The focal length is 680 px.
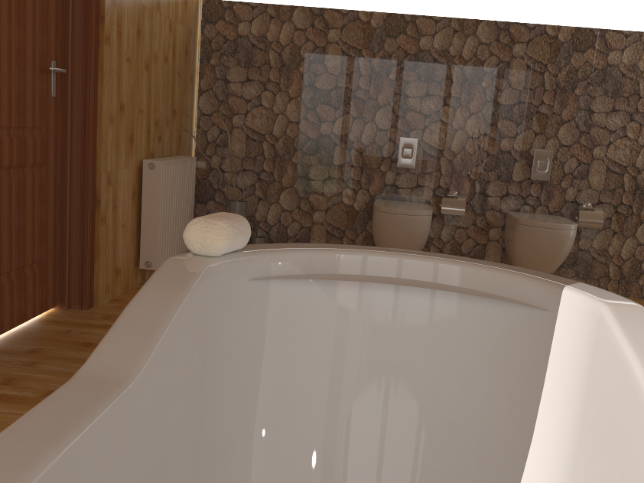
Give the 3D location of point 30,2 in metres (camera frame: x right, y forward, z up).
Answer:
(-1.17, 2.76, 0.96)

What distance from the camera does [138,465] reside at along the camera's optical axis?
0.93 m

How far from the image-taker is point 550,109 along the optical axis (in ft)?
14.4

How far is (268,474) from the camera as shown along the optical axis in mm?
1390

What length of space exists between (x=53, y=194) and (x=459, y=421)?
2.31 meters

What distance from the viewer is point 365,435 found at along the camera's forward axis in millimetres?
1473

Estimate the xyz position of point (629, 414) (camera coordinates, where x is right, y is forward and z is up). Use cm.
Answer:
(46, 99, -26)

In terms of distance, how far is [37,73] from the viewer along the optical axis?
2.87m

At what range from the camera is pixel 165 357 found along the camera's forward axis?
1.03m

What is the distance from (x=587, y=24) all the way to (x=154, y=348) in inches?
162

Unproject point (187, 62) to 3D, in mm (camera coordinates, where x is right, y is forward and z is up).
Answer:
(-859, 4359, 1138)

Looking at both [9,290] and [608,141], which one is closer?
[9,290]

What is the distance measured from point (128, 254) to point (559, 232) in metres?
2.47

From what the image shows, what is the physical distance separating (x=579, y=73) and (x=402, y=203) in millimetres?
1390

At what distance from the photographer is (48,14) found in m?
2.90

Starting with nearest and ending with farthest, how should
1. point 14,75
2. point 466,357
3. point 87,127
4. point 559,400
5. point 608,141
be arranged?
point 559,400 → point 466,357 → point 14,75 → point 87,127 → point 608,141

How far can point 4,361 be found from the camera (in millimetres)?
2521

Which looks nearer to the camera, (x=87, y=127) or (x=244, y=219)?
(x=244, y=219)

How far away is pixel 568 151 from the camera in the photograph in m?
4.41

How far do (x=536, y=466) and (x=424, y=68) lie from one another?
3.51m

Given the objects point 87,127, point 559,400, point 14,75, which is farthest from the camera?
point 87,127

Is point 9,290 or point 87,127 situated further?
point 87,127

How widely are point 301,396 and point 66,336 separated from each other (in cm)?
174
